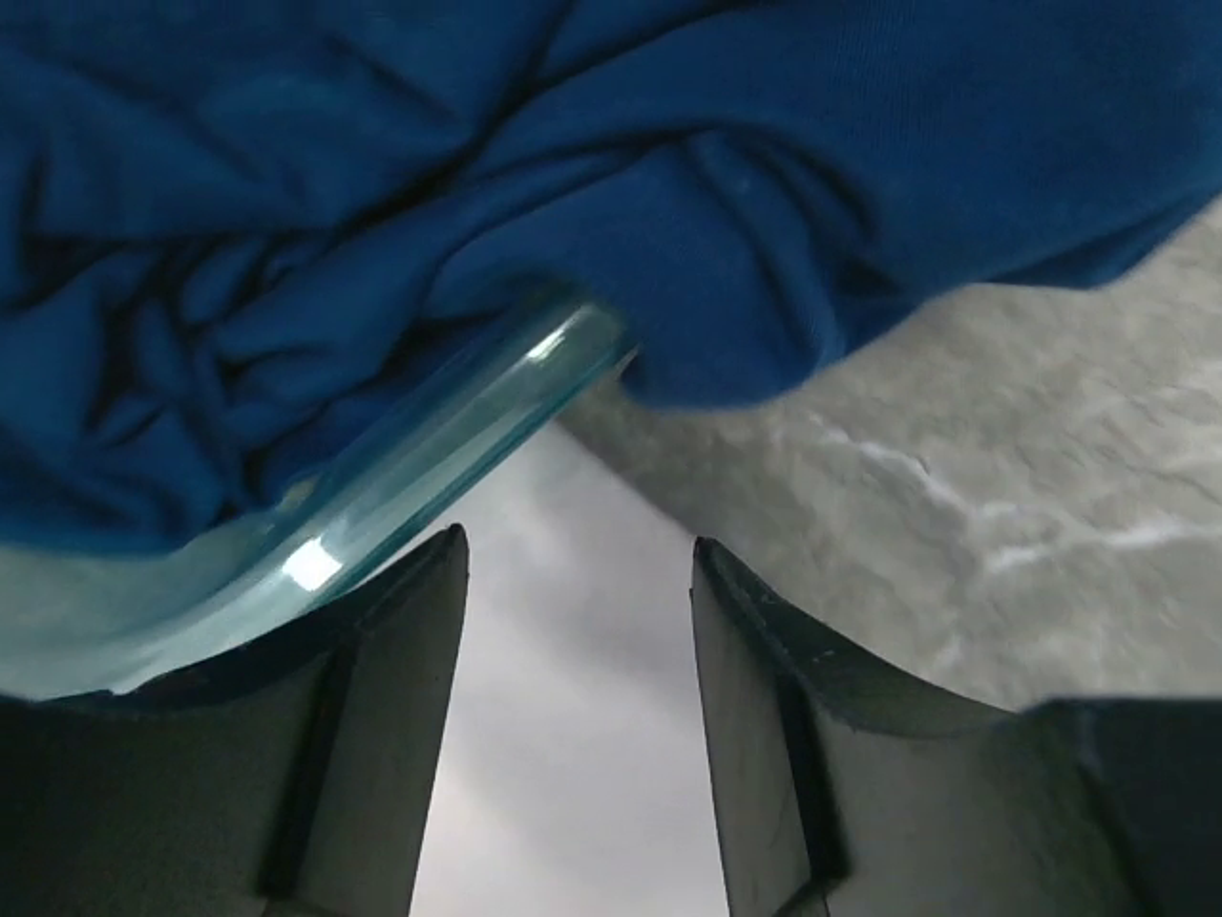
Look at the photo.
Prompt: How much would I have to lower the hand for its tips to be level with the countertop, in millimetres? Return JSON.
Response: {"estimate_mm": 62}

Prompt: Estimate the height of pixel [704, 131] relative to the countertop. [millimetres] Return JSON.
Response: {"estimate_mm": 91}

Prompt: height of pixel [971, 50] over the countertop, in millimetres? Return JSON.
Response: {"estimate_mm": 101}

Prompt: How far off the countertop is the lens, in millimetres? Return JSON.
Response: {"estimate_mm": 208}

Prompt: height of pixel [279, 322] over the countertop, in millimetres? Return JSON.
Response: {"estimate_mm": 44}

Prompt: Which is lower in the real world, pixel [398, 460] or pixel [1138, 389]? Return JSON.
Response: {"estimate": "pixel [1138, 389]"}

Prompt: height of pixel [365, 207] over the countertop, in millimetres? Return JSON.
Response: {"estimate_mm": 55}

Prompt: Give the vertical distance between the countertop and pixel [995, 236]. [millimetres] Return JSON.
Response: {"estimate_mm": 101}

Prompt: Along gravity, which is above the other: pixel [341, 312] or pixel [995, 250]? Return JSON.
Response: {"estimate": "pixel [995, 250]"}

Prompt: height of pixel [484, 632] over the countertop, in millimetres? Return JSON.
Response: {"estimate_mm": 0}

